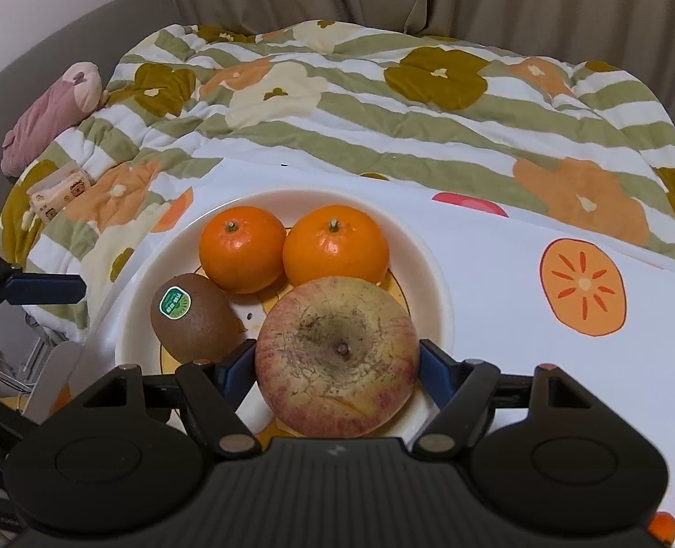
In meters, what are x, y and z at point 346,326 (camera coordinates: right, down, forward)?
(0.003, 0.019, 0.120)

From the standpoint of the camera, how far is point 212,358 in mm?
172

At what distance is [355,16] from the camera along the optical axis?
91.9 cm

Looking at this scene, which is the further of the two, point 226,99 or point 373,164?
point 226,99

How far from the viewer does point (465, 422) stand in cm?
6.5

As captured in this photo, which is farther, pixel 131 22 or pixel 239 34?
pixel 239 34

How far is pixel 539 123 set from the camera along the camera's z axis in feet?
1.793

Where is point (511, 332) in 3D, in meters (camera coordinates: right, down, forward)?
(0.110, 0.037, 0.193)

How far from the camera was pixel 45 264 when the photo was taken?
512 millimetres

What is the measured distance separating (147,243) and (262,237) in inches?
5.25

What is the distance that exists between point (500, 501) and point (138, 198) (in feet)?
2.432

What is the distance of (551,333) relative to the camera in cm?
18.7

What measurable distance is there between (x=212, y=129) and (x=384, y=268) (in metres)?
0.684

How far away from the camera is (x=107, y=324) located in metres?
0.219

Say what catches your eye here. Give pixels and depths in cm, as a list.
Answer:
- blotchy red-yellow apple (336, 357): 11.5 cm

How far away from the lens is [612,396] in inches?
6.13

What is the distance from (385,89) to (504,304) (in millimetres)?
664

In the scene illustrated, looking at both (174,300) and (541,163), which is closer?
(174,300)
